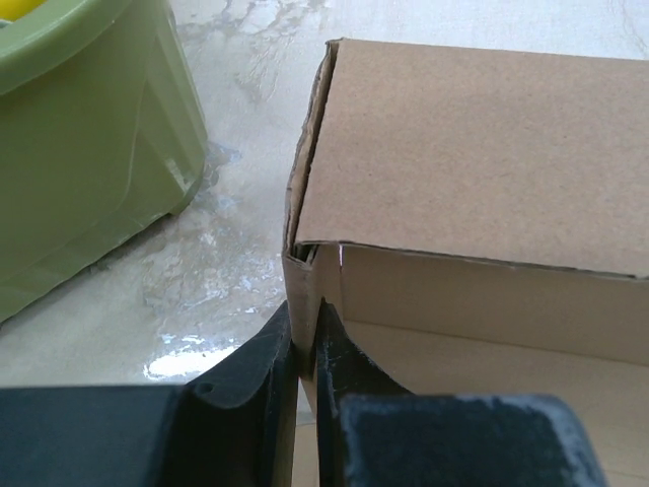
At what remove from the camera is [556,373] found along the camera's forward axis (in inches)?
9.62

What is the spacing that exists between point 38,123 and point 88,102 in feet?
0.06

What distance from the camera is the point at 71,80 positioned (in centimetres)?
13.0

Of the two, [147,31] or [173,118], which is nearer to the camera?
[147,31]

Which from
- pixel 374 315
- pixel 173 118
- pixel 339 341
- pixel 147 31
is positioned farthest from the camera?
pixel 374 315

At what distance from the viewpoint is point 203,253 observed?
0.26m

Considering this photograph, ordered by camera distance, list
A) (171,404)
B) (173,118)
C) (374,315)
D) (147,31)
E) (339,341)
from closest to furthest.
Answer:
(171,404) → (339,341) → (147,31) → (173,118) → (374,315)

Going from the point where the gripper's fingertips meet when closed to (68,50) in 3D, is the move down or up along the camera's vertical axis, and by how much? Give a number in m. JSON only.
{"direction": "up", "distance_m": 0.083}

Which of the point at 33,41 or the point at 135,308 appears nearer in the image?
the point at 33,41

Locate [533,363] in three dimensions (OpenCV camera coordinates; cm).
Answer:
(12.7, 7.3, 24.6)

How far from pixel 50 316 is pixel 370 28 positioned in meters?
0.32

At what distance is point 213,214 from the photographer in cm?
27.2

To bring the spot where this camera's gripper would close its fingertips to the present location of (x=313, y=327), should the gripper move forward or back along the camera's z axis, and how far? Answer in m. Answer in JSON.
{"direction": "back", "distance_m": 0.035}

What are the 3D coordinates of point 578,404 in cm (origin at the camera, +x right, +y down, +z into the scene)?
(15.1, 9.6, 23.9)

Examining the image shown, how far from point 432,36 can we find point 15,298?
0.35 m

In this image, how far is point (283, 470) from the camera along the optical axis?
0.335ft

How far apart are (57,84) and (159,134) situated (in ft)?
0.21

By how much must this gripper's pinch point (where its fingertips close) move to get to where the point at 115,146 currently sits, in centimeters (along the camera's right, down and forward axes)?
(-8.5, -6.8, 2.1)

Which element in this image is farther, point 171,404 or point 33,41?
point 33,41

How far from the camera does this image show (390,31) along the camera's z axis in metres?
0.33

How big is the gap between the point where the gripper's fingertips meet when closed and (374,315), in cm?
9.0

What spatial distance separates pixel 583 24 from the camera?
338 millimetres

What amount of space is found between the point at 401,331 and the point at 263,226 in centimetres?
11.4

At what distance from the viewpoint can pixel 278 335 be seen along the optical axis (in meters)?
0.11

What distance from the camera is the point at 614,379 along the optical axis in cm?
24.5

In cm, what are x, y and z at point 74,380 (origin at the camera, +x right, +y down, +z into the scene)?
(-15.5, 8.1, 23.6)

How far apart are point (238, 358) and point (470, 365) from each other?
190mm
